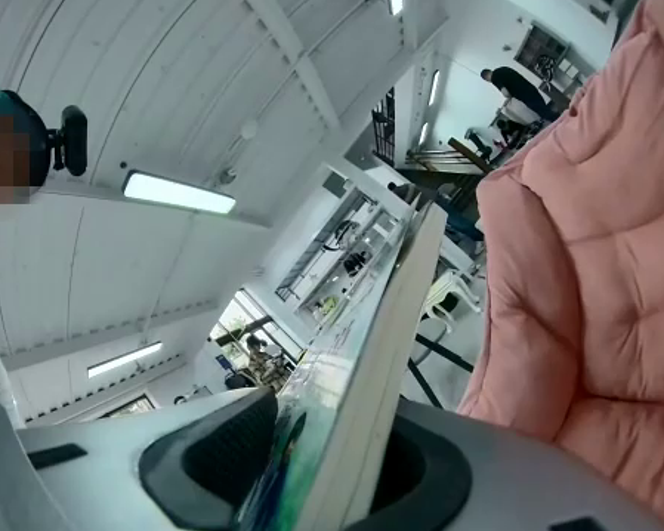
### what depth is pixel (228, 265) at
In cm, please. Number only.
361.9

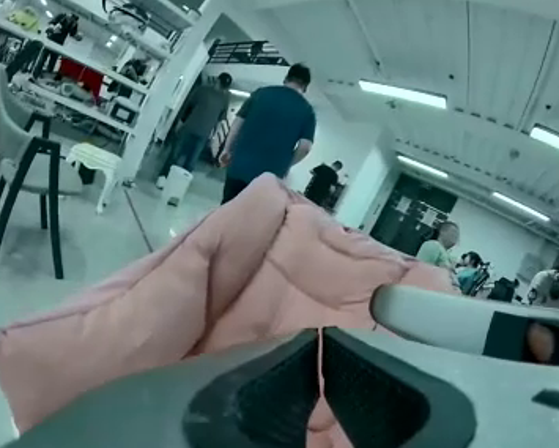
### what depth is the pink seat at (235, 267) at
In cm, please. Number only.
55.6

